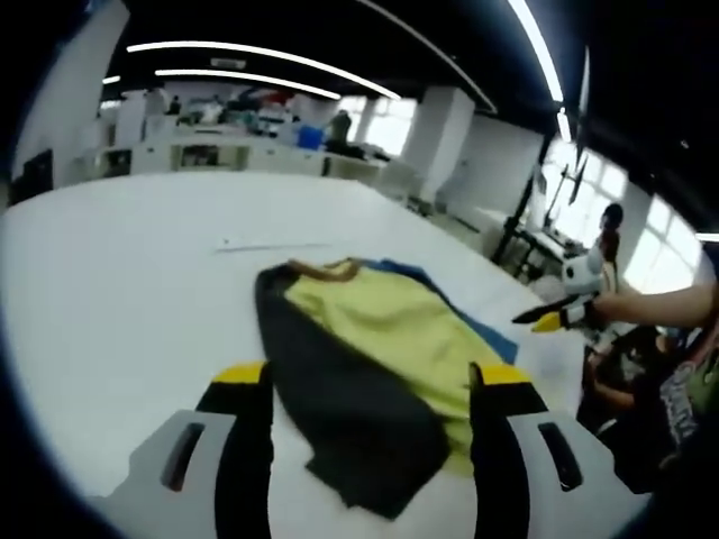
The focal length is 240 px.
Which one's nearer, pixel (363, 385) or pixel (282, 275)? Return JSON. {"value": "pixel (363, 385)"}
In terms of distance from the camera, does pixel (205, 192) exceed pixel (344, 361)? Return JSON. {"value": true}
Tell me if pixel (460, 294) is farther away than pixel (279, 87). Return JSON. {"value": false}
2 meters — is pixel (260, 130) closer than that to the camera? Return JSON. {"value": false}
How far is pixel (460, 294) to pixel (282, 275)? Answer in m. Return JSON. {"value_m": 0.34}
